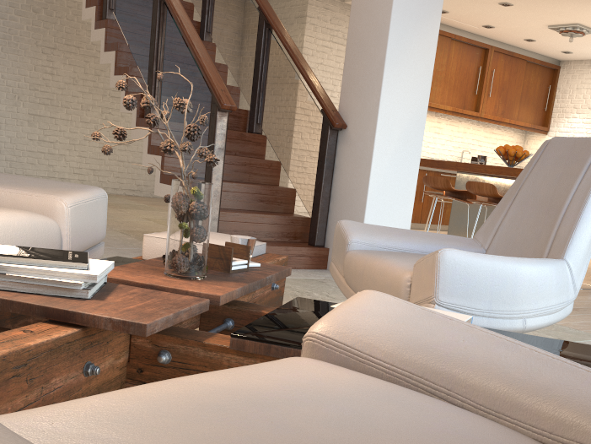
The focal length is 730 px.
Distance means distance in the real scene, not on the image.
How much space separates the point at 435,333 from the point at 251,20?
5.45 metres

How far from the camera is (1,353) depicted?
4.40 ft

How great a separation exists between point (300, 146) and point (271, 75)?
0.73 m

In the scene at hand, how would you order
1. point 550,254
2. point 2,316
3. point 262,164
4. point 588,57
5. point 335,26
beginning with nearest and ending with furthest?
point 2,316 → point 550,254 → point 262,164 → point 335,26 → point 588,57

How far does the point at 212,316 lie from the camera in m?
2.24

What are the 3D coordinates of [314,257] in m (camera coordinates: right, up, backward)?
(0.14, -0.26, -5.35)

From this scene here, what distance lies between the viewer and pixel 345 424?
92 cm

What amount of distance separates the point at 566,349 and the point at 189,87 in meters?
3.79

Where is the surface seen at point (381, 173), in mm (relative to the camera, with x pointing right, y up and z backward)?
(595, 329, -5139)

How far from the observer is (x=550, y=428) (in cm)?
96

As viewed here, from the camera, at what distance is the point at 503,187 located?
6749 mm

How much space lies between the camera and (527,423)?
996mm

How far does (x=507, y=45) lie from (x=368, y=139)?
7.03m

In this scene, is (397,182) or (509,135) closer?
(397,182)

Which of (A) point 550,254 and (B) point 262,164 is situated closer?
(A) point 550,254

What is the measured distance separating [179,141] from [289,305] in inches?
133

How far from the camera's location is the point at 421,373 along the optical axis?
1152 mm

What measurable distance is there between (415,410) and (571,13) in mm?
8828

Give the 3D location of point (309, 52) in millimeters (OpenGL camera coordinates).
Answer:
(194, 2140, -9830)

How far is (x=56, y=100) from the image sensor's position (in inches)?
380

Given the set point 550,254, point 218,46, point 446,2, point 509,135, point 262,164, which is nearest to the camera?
point 550,254

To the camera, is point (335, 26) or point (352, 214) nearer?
point (352, 214)

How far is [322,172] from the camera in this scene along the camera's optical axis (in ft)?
17.6
